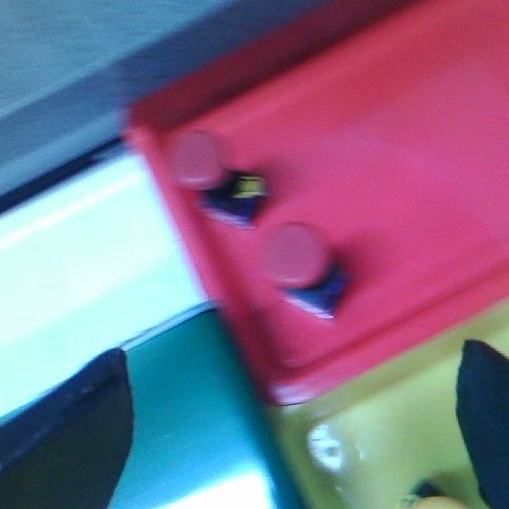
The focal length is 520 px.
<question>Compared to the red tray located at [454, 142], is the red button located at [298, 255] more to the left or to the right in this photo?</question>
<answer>left</answer>
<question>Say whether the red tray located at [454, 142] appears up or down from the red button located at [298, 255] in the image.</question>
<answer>up</answer>
